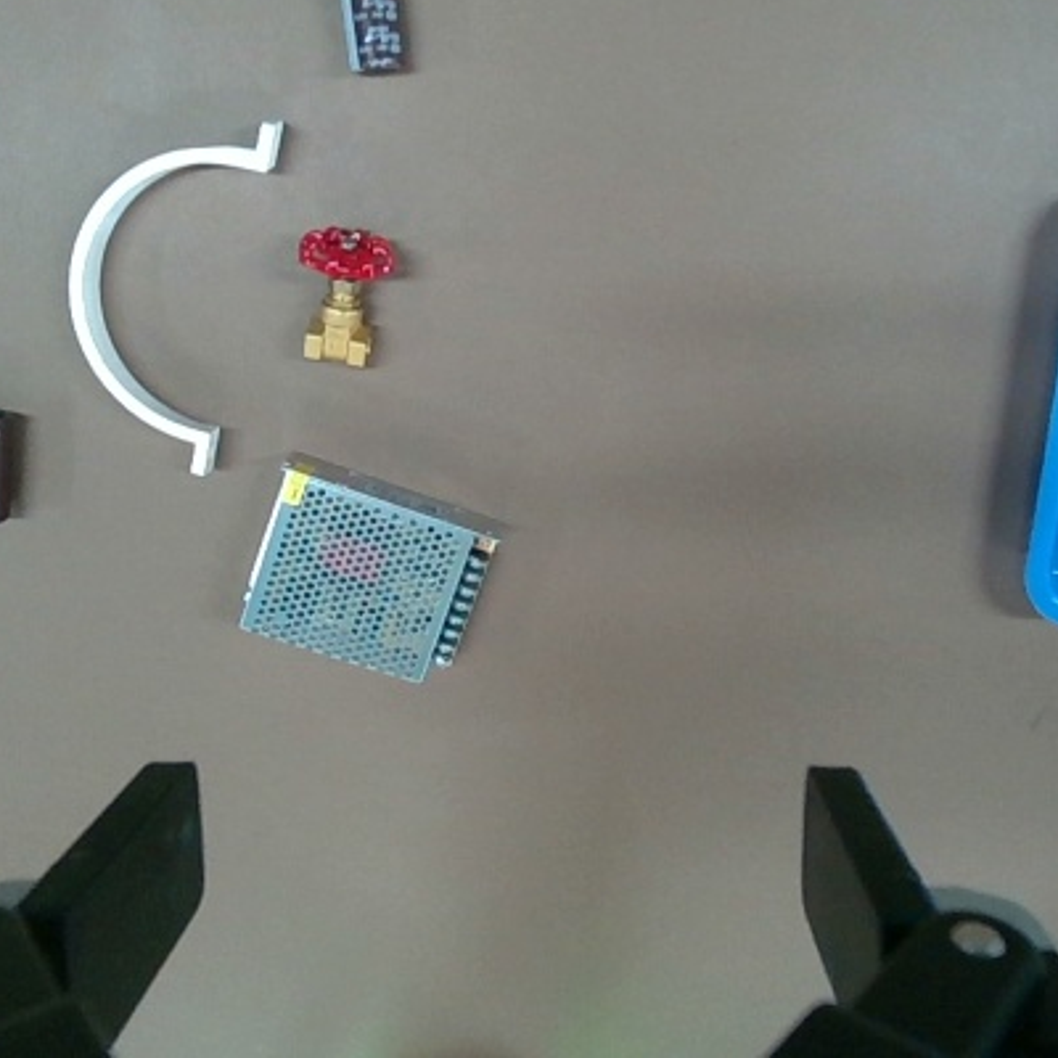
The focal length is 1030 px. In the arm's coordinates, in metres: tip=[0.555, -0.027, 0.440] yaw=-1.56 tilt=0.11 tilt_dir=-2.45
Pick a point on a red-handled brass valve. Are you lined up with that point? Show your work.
Red-handled brass valve: pixel (350, 257)
Spot straight below the gripper: (495, 409)
Error right in the image ≈ -0.074 m
Error up in the image ≈ 0.089 m
Image right, in the arm's axes = (cos(yaw), sin(yaw)) = (cos(-1.56), sin(-1.56)) = (0.011, -1.000)
Image up, in the arm's axes = (-sin(yaw), cos(yaw)) = (1.000, 0.011)
Move = error right * image right + error up * image up = -0.074 * (0.011, -1.000) + 0.089 * (1.000, 0.011) = (0.088, 0.075) m
New position = tip + move = (0.555, -0.027) + (0.088, 0.075) = (0.643, 0.048) m
Length of the move = sqrt(0.088^2 + 0.075^2) = 0.116 m
Lined up (within 0.02 m)? 0.116 >= 0.02, so no
